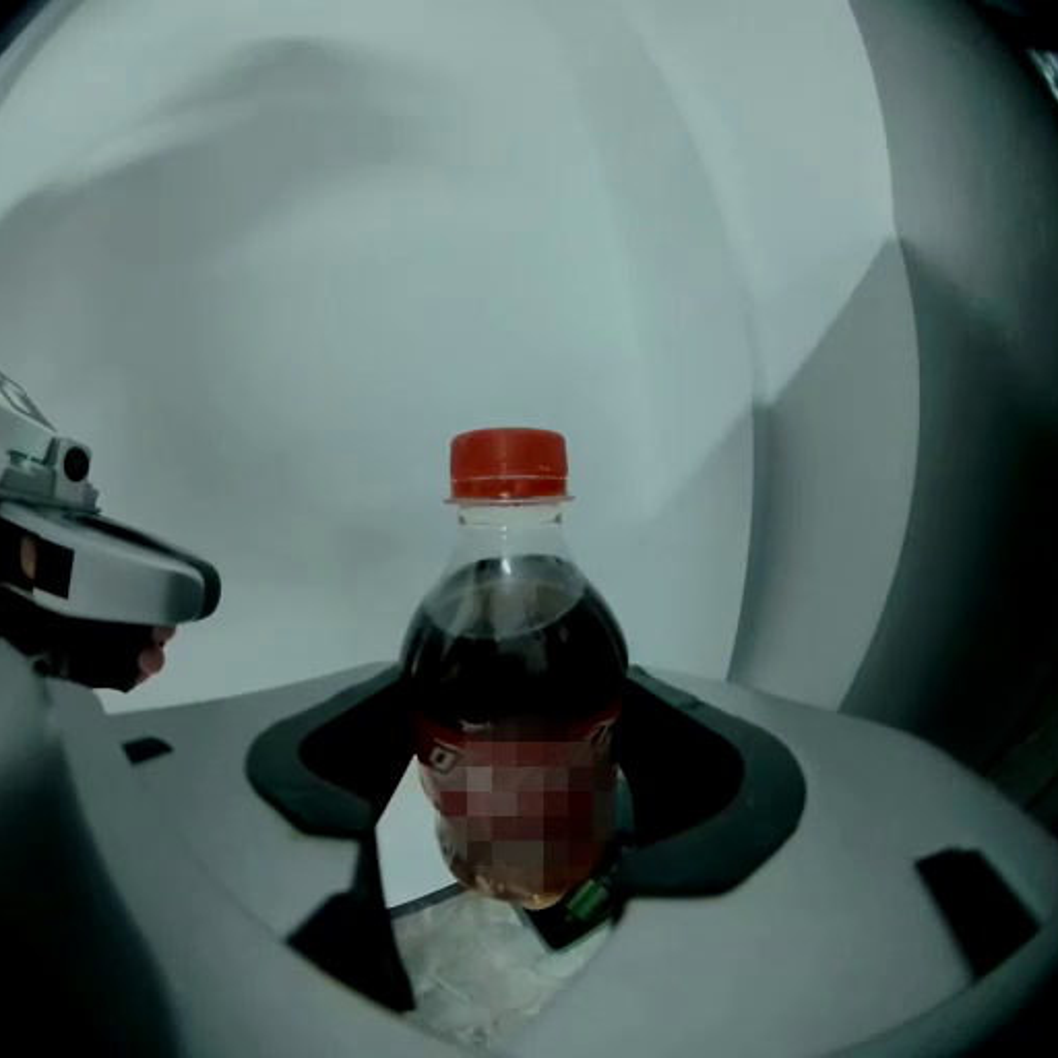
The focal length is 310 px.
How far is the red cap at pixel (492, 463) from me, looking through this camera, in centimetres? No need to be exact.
Around 7 cm.
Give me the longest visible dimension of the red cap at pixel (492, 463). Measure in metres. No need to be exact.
Maybe 0.03 m.
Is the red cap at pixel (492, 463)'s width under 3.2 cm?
yes
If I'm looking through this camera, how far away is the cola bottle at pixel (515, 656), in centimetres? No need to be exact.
Around 6 cm.
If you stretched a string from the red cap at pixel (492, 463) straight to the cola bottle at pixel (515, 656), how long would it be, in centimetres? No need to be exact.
Just about 4 cm.
